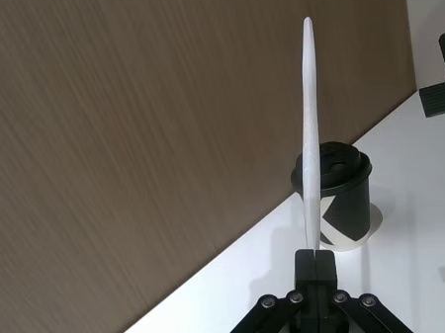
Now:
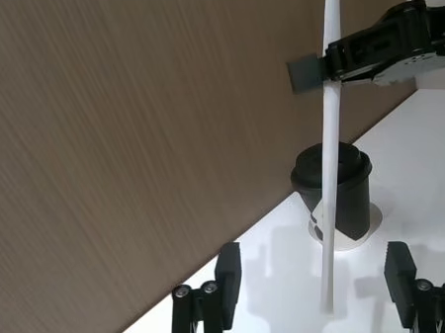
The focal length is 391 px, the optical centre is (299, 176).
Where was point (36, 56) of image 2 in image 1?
[37, 58]
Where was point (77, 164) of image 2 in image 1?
[78, 165]
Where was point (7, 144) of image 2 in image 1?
[8, 145]
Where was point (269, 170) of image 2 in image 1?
[269, 171]
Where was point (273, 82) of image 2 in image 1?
[273, 83]
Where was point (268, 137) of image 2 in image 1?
[268, 138]
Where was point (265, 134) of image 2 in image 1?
[265, 135]
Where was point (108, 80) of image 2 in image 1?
[109, 81]
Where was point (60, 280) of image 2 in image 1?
[61, 280]
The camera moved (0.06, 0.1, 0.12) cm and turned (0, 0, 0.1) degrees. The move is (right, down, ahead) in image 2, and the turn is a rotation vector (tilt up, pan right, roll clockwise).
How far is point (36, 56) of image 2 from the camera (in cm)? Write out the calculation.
In image 1: (37, 58)
Lens distortion: small
Corrected for the turn = (37, 58) rotated by (0, 0, -0.1) degrees = (37, 58)
Disparity in y = 58 - 56 = 2 px, too small to triangulate
Estimated depth: about 33.0 cm
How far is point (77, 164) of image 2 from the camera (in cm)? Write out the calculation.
In image 1: (78, 165)
Lens distortion: small
Corrected for the turn = (78, 165) rotated by (0, 0, -0.1) degrees = (78, 165)
Disparity in x = 78 - 77 = 1 px, too small to triangulate
Estimated depth: about 36.8 cm
